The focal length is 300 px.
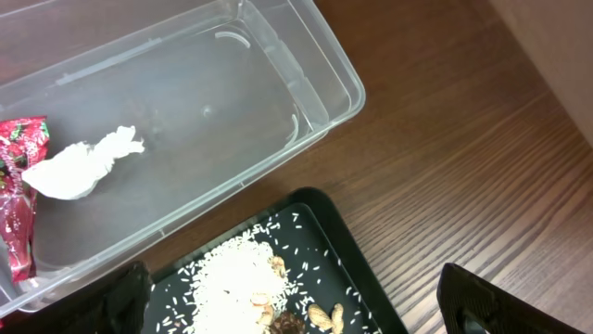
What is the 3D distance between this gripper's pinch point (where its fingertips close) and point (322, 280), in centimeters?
21.3

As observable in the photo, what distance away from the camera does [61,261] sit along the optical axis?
0.829 feet

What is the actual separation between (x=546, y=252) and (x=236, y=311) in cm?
36.0

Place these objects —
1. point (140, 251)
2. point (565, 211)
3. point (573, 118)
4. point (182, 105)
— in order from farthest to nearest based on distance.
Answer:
point (573, 118) → point (565, 211) → point (182, 105) → point (140, 251)

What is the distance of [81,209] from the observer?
265 mm

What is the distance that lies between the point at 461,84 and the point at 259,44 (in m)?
0.261

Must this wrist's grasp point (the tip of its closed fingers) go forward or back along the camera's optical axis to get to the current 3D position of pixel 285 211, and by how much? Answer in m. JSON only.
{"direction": "forward", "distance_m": 0.206}

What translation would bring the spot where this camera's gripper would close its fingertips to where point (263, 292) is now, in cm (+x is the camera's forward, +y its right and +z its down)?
(18.3, -2.8, 8.2)

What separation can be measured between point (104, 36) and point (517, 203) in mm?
497

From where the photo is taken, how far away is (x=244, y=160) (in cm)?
30.2

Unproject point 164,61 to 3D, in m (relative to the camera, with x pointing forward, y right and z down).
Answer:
(0.309, -0.133, -0.108)

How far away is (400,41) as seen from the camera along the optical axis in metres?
0.380

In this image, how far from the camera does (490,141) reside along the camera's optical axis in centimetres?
37.2

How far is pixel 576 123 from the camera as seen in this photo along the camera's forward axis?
409 millimetres

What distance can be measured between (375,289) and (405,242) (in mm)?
73

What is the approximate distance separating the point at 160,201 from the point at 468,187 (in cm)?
33.6

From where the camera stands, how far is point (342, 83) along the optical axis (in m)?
0.242

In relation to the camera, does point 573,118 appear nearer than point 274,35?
No

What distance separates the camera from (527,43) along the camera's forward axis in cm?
42.3

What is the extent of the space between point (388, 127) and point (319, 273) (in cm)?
18.0

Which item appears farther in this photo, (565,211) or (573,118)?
(573,118)

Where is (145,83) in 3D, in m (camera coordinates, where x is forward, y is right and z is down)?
(0.300, -0.149, -0.083)

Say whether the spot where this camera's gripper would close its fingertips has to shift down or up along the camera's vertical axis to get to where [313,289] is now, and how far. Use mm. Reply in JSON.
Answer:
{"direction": "down", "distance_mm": 84}

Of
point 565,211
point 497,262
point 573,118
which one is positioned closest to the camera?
point 497,262

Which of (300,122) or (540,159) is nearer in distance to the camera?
(300,122)

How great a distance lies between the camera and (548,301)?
0.337 m

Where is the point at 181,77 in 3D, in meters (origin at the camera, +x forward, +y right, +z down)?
(0.308, -0.116, -0.091)
